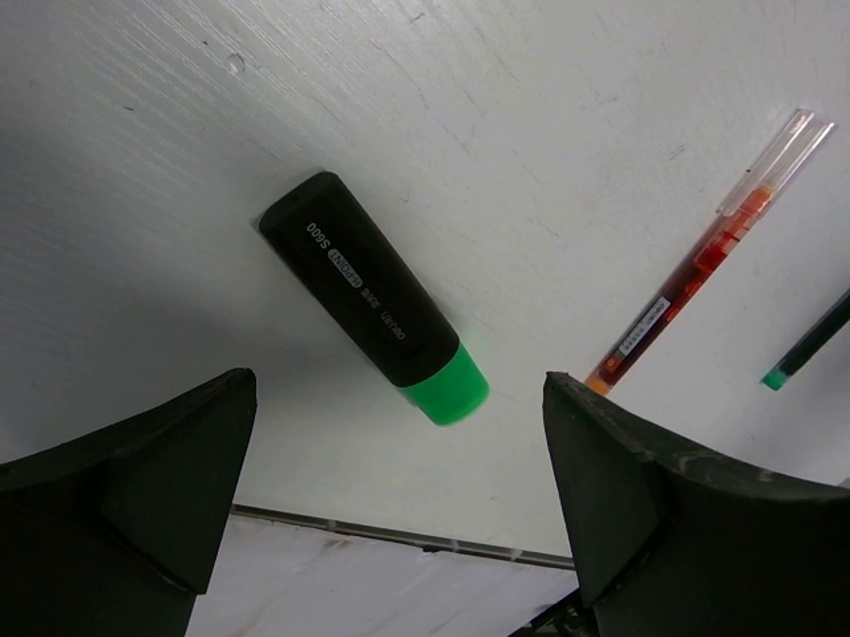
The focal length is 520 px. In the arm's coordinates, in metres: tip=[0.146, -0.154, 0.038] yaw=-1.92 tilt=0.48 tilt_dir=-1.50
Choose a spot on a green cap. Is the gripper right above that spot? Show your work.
Green cap: at (456, 390)
Going straight down, the gripper lands at: (378, 352)
Gap right in the image ~ 0.026 m
Gap up in the image ~ -0.026 m
Image right, in the arm's axes = (cos(yaw), sin(yaw)) = (cos(-1.92), sin(-1.92)) = (-0.342, -0.940)
Image up, in the arm's axes = (-sin(yaw), cos(yaw)) = (0.940, -0.342)
Move = gap right * image right + gap up * image up = 0.026 * (-0.342, -0.940) + (-0.026) * (0.940, -0.342) = (-0.033, -0.016) m
New position = tip + move = (0.146, -0.154) + (-0.033, -0.016) = (0.113, -0.170) m
Length of the move = sqrt((-0.033)**2 + (-0.016)**2) = 0.037 m
Lined up (within 0.02 m)? 0.037 >= 0.02, so no
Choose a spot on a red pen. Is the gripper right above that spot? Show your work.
Red pen: at (765, 179)
Going straight down, the gripper lands at: (378, 352)
Gap right in the image ~ 0.159 m
Gap up in the image ~ 0.025 m
Image right, in the arm's axes = (cos(yaw), sin(yaw)) = (cos(-1.92), sin(-1.92)) = (-0.342, -0.940)
Image up, in the arm's axes = (-sin(yaw), cos(yaw)) = (0.940, -0.342)
Move = gap right * image right + gap up * image up = 0.159 * (-0.342, -0.940) + 0.025 * (0.940, -0.342) = (-0.031, -0.158) m
New position = tip + move = (0.146, -0.154) + (-0.031, -0.158) = (0.115, -0.312) m
Length of the move = sqrt((-0.031)**2 + (-0.158)**2) = 0.161 m
Lined up (within 0.02 m)? 0.161 >= 0.02, so no
